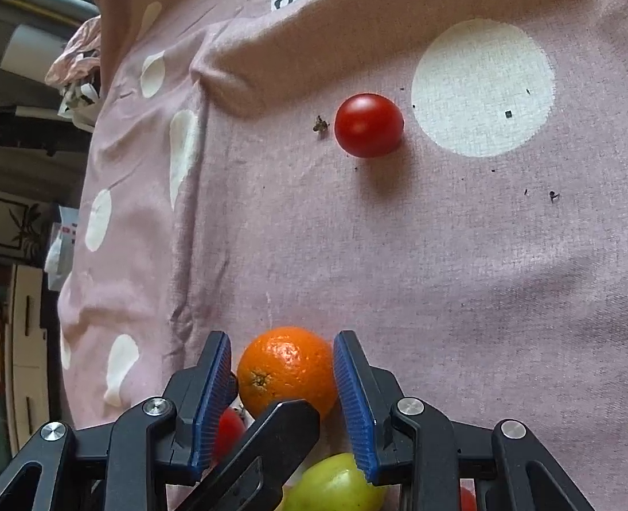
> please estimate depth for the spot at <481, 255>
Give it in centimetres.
11.8 centimetres
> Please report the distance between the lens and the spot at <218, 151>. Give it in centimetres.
19.7 centimetres
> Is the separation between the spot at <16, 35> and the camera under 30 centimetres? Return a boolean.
false
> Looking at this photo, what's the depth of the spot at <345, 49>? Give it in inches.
6.3 inches
